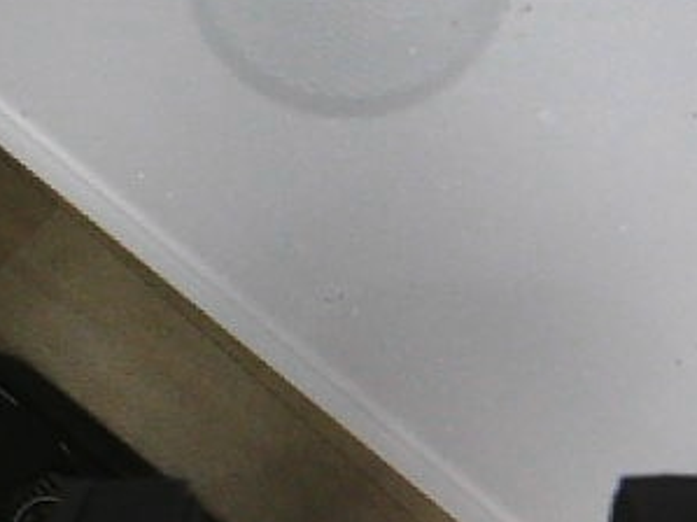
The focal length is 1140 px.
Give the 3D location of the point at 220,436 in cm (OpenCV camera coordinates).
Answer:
(-12.0, 16.4, 107.7)

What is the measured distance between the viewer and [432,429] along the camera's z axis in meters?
0.305

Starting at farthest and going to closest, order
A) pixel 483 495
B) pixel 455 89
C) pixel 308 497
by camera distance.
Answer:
pixel 308 497, pixel 455 89, pixel 483 495

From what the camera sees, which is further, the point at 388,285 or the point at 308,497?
the point at 308,497

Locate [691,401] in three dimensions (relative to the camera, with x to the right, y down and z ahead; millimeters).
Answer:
(92, 38, 306)

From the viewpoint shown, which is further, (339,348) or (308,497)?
(308,497)

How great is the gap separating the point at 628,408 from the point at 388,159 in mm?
94

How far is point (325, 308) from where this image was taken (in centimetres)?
31.1

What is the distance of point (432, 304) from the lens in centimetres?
31.1

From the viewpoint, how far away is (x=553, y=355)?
0.308 metres

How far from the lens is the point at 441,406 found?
12.05 inches

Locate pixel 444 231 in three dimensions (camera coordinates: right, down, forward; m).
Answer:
(0.026, -0.008, 0.315)

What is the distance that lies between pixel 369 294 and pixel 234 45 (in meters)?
0.081

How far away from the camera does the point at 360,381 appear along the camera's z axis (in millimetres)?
307

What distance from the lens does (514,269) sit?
0.313 metres

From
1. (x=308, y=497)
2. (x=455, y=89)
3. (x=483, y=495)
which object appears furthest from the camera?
(x=308, y=497)

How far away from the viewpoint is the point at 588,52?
0.324 m

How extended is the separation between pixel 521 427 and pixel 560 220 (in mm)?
58

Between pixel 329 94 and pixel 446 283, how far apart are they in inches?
2.47

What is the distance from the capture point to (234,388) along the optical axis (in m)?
1.085

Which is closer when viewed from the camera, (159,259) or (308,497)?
(159,259)

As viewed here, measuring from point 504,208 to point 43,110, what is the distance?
0.430 ft

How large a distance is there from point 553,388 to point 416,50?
0.102m
